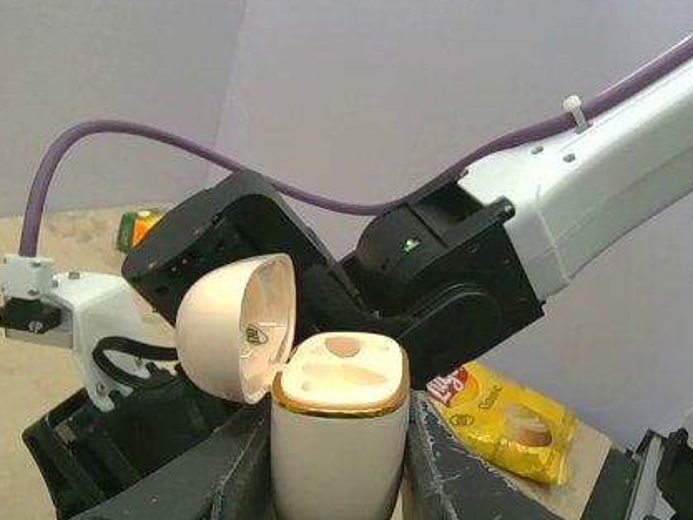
What's the camera depth reading for the surface at <449, 17>? (Unit: inches) A rough figure will do. Just the number.
32
How far off is the surface at <422, 323> from whoever took this picture? (Unit: inches) A rough figure will do. Just the number.
10
What depth does the camera see the surface at <168, 457> at? (Unit: inches) A rough figure will do. Just the number.
12
I want the one farther from the camera, the surface at <57, 437> or the surface at <555, 22>.
surface at <555, 22>
Give me the direct distance from the surface at <422, 323> to the surface at <683, 125>. (Unit: inches) A rough figure will do. Just the number.
6
Work out how far the surface at <683, 125> is from the camera's viewpoint. (Unit: inches) A rough figure will do. Just the number.
11
does the surface at <574, 115> exceed 7 inches in distance from the camera
(yes/no)
Yes.
